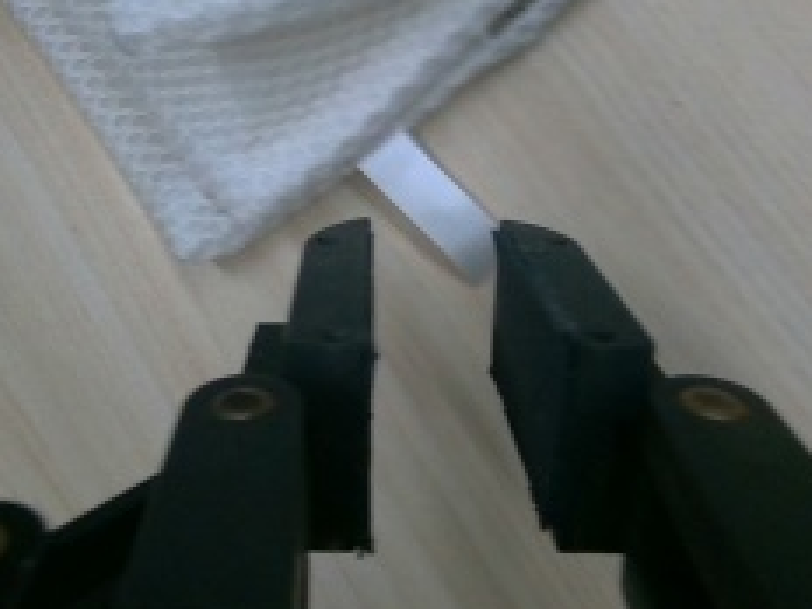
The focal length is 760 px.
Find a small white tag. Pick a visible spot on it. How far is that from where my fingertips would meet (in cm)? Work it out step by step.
Where the fingertips would meet: at (430, 282), depth: about 11.2 cm
Small white tag: at (428, 208), depth: about 14.0 cm
Ahead = object depth - fingertip depth = 14.0 - 11.2 = 2.8 cm
Right of the fingertips: about 0.2 cm
Down from the fingertips: about -1.2 cm
Straight-line distance = sqrt(ahead^2 + right^2 + down^2) = sqrt(2.8^2 + 0.2^2 + (-1.2)^2) = 3.1 cm
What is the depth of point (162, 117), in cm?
14.5
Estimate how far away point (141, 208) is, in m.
0.15
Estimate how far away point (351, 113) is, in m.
0.14
